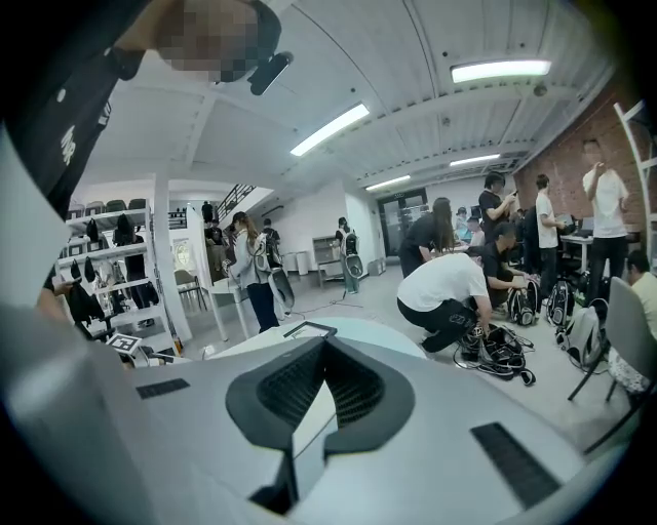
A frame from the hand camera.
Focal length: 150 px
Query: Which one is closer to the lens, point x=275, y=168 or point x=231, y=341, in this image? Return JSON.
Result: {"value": "point x=231, y=341"}
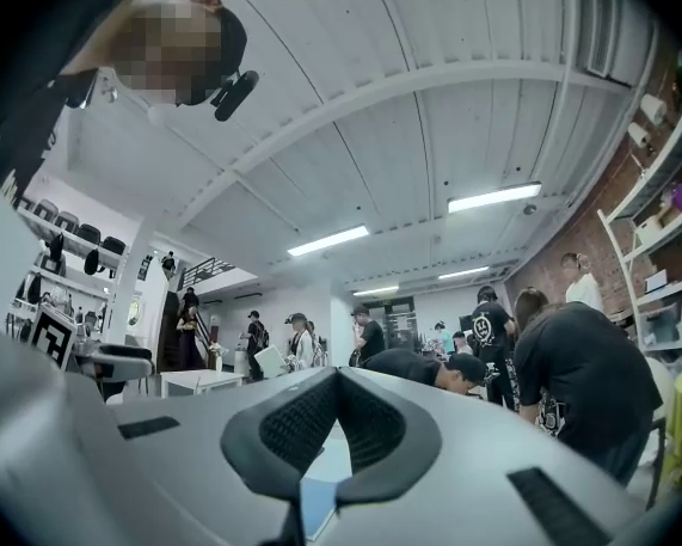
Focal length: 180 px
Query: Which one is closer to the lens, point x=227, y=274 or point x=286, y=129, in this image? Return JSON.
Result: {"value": "point x=286, y=129"}
